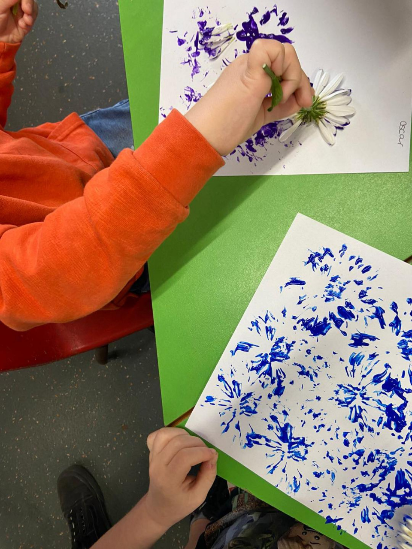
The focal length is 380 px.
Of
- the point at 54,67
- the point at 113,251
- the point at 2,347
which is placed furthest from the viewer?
the point at 54,67

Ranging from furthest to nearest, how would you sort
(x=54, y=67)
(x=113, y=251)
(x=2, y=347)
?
(x=54, y=67)
(x=2, y=347)
(x=113, y=251)

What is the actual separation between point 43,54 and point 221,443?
111 centimetres

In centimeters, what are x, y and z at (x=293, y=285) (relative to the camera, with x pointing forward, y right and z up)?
(47, 11, -1)

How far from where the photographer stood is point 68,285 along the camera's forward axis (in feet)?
1.43

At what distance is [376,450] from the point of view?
0.47m

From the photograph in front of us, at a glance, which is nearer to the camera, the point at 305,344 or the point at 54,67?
the point at 305,344

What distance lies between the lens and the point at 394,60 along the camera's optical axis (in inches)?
17.5

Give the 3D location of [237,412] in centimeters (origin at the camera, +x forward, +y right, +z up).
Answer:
(49, 4, -18)

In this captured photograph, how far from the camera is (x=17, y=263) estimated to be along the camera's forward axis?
43 centimetres

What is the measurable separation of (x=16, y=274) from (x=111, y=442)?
722 mm

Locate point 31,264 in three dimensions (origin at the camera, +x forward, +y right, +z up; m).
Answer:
(0.42, -0.19, 0.01)

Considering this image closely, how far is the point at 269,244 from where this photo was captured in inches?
18.8

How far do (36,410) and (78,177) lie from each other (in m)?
0.76

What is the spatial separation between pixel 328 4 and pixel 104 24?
2.54ft

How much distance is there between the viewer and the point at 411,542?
463 millimetres

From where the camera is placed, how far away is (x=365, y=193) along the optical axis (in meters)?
0.46

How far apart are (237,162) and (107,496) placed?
93 cm

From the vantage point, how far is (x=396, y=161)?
452 millimetres

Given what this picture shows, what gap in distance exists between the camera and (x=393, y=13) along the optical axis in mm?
439

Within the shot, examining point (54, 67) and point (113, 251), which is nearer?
point (113, 251)

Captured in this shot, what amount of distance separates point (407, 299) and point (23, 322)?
0.46 meters
